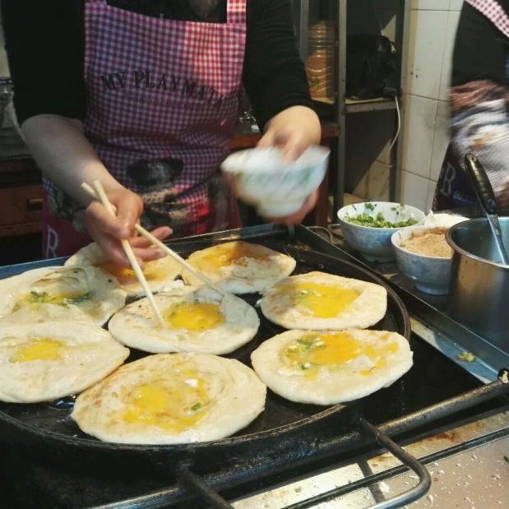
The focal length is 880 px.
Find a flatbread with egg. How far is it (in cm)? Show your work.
Location: (171, 400)
Edge pixels: (72, 411), (265, 390)
Span in the image = sqrt((265 - 72)^2 + (411 - 390)^2) = 194 px
True span: about 19.7 cm
Depth = focal length * true span / span in the image = 880 * 19.7 / 194 = 89.4 cm
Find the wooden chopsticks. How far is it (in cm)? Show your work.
Location: (128, 251)
Edge pixels: (95, 180), (164, 326)
Span in the image = sqrt((164 - 95)^2 + (326 - 180)^2) = 161 px
True span: about 18.7 cm
Depth = focal length * true span / span in the image = 880 * 18.7 / 161 = 102.2 cm
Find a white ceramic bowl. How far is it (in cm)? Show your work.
Location: (276, 178)
Edge pixels: (223, 170), (324, 175)
Span in the image = sqrt((324 - 223)^2 + (175 - 170)^2) = 101 px
True span: about 10.9 cm
Depth = focal length * true span / span in the image = 880 * 10.9 / 101 = 95.0 cm
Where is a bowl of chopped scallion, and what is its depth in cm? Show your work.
Location: (376, 226)
Edge pixels: (343, 234), (423, 215)
Span in the image = sqrt((423 - 343)^2 + (234 - 215)^2) = 82 px
True span: about 11.3 cm
Depth = focal length * true span / span in the image = 880 * 11.3 / 82 = 121.3 cm
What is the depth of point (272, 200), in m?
0.949
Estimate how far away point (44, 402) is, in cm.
90.9
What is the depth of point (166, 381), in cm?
91.6
